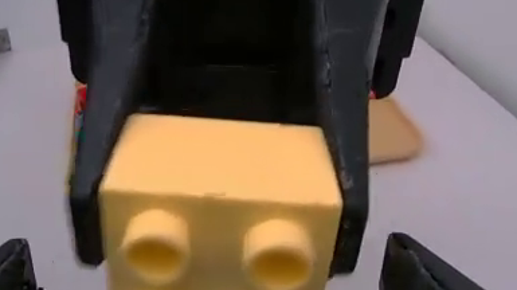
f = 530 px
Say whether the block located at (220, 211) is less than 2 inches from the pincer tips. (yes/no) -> Yes.
